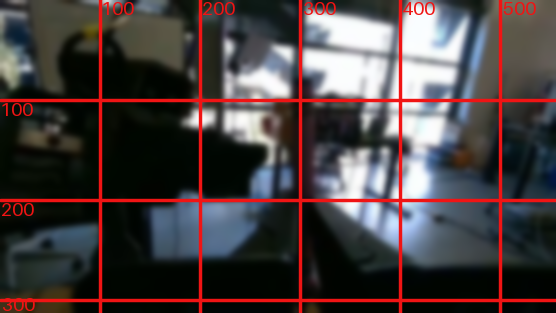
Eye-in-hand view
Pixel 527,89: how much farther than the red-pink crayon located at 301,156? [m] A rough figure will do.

about 4.9 m

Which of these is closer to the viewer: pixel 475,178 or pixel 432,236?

pixel 432,236

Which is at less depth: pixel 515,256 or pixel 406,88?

pixel 515,256

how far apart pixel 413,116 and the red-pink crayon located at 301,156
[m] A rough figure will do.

about 5.5 m

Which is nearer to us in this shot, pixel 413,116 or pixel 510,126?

pixel 510,126

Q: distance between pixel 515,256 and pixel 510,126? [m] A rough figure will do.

about 2.0 m

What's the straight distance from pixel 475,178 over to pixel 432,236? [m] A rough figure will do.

about 2.4 m

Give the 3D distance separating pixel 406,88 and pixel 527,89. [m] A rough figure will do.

about 2.3 m

